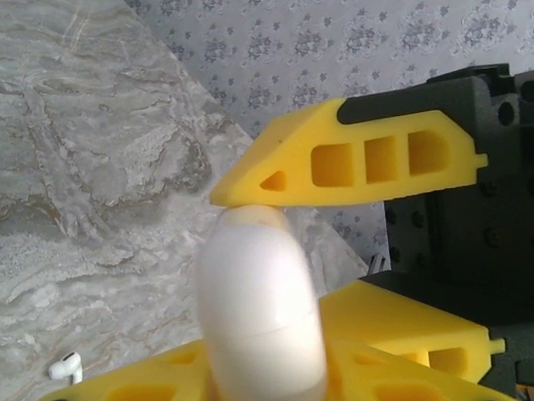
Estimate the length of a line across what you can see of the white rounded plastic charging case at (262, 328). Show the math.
Actual span ≈ 2.0 cm
Edges: (204, 337), (319, 321)
Apparent span = √((319 − 204)² + (337 − 321)²) = 116 px
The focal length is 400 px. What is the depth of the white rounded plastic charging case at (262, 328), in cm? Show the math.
Depth = focal length × actual span ÷ apparent span = 400 × 2.0 ÷ 116 = 6.9 cm
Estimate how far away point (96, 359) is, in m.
0.32
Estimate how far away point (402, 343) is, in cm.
10.3
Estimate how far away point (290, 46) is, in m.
0.68
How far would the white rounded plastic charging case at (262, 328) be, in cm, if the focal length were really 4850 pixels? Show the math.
Depth = focal length × actual span ÷ apparent span = 4850 × 2.0 ÷ 116 = 83.6 cm
